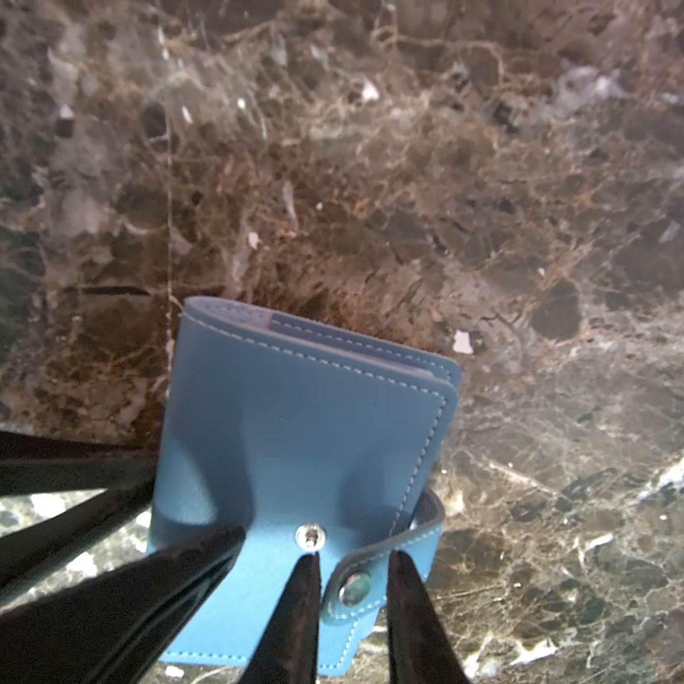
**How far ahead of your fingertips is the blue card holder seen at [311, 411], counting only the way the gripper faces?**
About 1.9 centimeters

